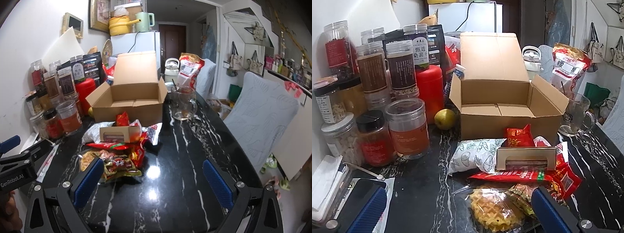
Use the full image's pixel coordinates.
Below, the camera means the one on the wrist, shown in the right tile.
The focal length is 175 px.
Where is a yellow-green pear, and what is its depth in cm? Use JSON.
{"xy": [444, 119], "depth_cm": 42.9}
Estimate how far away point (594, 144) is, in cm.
38.5
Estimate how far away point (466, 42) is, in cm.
59.1
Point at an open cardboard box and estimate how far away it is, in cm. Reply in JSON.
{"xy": [511, 103], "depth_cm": 57.5}
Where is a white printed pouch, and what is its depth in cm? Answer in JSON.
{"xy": [475, 156], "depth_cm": 30.0}
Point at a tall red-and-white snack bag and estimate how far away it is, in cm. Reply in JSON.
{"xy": [569, 66], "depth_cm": 47.9}
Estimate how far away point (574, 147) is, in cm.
37.9
